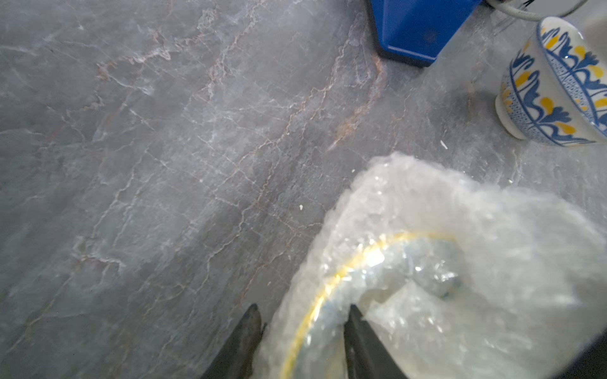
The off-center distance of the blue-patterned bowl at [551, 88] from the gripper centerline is 19.3 centimeters right.
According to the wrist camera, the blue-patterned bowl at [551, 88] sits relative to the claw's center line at 8.1 centimeters up.
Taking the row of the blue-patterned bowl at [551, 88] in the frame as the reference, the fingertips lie below it.
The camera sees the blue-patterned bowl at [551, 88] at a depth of 16.4 centimeters.
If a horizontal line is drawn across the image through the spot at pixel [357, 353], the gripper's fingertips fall above it.
